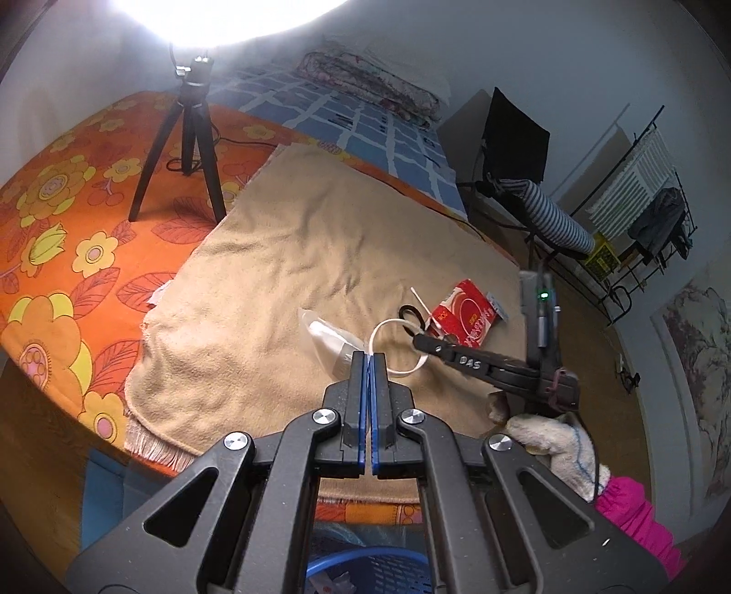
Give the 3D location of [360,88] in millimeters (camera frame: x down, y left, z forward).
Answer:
(-948, 25, 1086)

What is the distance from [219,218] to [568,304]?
2146 mm

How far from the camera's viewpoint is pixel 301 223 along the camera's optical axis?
14.14 inches

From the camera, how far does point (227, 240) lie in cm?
29.0

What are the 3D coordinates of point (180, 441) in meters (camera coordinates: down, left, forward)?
(0.123, 0.150, 0.166)

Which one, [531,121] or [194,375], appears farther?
[531,121]

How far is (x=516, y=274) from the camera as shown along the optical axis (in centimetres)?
62.2

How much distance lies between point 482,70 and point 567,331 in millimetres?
1720

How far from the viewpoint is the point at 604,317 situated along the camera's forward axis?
2.160 meters

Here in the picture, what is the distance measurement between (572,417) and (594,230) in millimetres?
2132

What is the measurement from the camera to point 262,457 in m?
0.064

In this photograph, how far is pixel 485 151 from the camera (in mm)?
1256

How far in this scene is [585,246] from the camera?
998mm

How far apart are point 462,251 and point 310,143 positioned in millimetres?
394

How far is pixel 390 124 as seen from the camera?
3.369 ft

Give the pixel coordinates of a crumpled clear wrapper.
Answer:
(327, 340)

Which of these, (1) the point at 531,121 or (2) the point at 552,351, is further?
(1) the point at 531,121

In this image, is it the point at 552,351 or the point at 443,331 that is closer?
the point at 552,351
